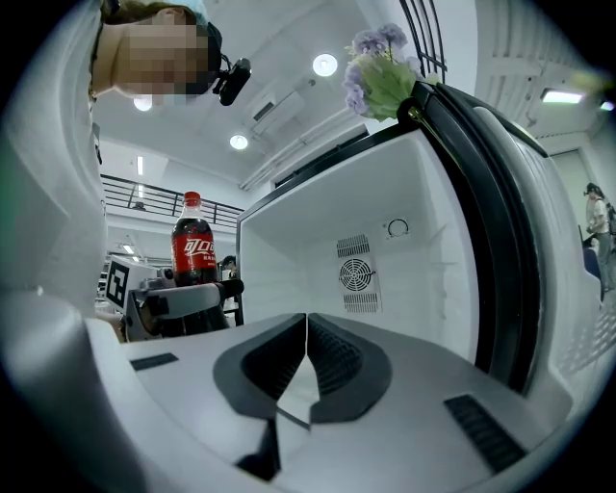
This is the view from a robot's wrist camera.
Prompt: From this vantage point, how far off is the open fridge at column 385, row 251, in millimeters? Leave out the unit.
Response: 322

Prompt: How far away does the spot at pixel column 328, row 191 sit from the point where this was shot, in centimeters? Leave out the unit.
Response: 23.5

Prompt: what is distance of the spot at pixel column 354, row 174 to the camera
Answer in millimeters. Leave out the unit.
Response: 197

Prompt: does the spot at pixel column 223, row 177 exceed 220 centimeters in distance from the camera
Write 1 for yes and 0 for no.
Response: 1

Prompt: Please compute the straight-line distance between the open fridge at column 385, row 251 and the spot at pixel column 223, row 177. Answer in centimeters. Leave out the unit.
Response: 546.3

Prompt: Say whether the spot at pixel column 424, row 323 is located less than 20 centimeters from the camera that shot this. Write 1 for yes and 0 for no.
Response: 0

